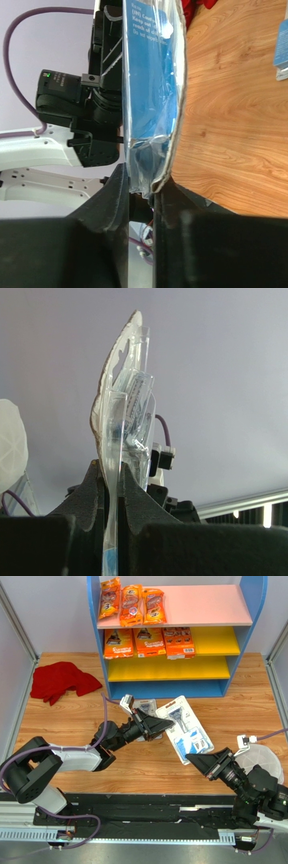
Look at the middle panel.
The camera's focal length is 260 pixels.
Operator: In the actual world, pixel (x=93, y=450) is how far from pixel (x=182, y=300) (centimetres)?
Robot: Somewhere around 44.3 cm.
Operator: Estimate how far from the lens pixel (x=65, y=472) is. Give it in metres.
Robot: The depth is 0.720 m.
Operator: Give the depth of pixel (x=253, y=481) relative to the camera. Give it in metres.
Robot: I'd estimate 0.860 m.
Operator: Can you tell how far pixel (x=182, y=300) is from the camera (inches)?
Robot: I'd say 25.0 in.
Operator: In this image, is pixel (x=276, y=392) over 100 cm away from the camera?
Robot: no
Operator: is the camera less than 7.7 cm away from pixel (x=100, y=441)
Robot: no
